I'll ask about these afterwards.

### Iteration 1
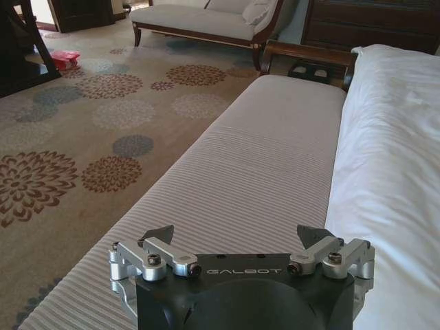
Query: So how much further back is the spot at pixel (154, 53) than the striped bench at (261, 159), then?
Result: 226 centimeters
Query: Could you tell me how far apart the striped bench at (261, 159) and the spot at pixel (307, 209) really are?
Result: 22 centimeters
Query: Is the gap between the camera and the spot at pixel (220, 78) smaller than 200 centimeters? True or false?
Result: False
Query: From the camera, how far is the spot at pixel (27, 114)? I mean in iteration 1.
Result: 188 centimeters
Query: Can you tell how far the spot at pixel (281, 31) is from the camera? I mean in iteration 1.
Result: 294 centimeters

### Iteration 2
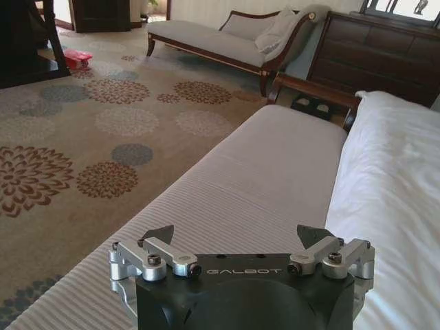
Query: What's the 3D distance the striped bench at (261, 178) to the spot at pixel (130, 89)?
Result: 197 centimeters
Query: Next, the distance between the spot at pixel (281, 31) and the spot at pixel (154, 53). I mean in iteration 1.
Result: 144 centimeters
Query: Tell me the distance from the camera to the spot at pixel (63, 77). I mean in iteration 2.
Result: 240 centimeters
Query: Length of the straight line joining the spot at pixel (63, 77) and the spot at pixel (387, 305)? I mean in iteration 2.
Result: 278 centimeters
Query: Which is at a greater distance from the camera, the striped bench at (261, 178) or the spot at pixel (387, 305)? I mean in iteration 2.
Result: The striped bench at (261, 178)
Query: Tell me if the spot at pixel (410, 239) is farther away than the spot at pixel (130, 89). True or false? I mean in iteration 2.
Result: False
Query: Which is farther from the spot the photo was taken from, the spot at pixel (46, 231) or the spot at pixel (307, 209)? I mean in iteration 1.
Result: The spot at pixel (46, 231)
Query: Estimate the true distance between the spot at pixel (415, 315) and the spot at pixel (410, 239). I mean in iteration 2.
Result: 18 centimeters
